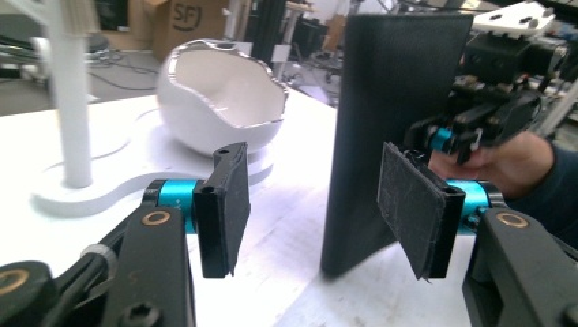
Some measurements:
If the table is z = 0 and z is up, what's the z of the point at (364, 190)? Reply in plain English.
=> The point at (364, 190) is 8.8cm above the table.
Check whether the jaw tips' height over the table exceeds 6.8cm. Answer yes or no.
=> Yes
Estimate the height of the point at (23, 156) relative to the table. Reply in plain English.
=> The point at (23, 156) is 0.0cm above the table.
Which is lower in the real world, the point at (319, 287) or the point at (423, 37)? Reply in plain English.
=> The one that's lower is the point at (319, 287).
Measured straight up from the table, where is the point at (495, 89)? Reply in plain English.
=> The point at (495, 89) is 16.9cm above the table.
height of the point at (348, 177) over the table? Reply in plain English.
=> Measured up from the table, the point at (348, 177) is at 9.8cm.
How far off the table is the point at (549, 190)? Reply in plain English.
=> The point at (549, 190) is 10.5cm above the table.
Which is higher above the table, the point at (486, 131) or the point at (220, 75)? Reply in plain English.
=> Of the point at (486, 131) and the point at (220, 75), the point at (486, 131) is higher.
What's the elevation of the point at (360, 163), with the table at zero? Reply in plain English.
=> Relative to the table, the height of the point at (360, 163) is 10.8cm.
